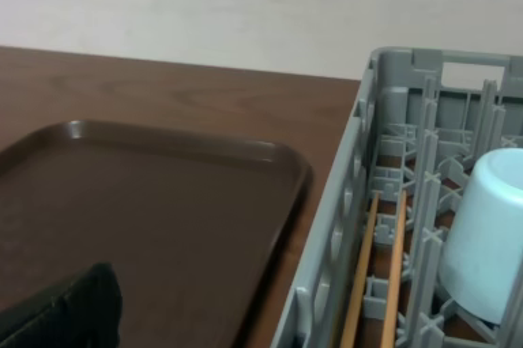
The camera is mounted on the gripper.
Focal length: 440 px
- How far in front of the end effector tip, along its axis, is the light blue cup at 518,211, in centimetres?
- Roughly 12.0cm
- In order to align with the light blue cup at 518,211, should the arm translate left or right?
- Right
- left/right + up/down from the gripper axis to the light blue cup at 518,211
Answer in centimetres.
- Right by 9.7cm / down by 5.8cm
